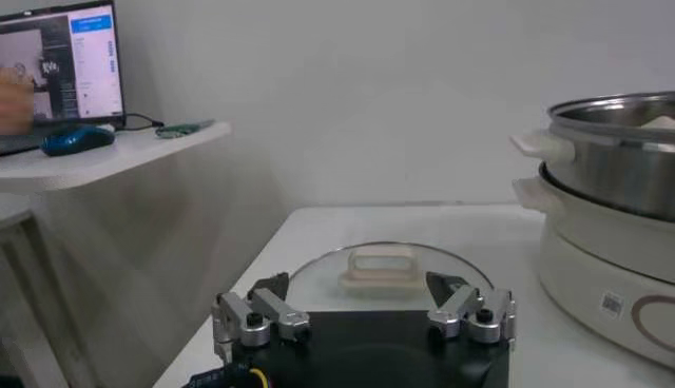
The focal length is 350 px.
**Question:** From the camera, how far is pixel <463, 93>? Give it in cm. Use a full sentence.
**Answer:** Relative to the camera, pixel <463, 93> sits at a depth of 65.3 cm.

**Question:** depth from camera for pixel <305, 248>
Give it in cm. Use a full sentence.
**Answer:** Pixel <305, 248> sits 60.8 cm from the camera.

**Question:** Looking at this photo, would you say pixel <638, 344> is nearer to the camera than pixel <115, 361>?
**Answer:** Yes.

